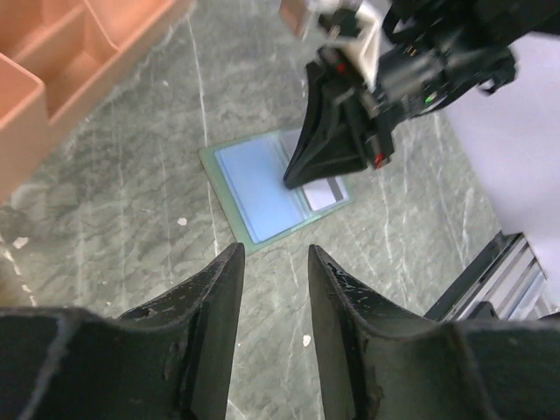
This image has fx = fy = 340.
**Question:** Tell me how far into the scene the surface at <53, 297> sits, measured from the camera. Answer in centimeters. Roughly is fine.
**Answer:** Close to 23 cm.

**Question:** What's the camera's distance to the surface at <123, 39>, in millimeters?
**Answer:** The camera is 276 mm from the surface at <123, 39>.

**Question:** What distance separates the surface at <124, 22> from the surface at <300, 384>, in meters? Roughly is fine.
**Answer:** Around 0.35 m, point to point.

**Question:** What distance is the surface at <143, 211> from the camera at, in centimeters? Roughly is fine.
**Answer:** About 28 cm from the camera.

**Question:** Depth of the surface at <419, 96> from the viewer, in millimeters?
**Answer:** The camera is 266 mm from the surface at <419, 96>.

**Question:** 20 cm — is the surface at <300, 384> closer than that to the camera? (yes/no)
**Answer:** No.

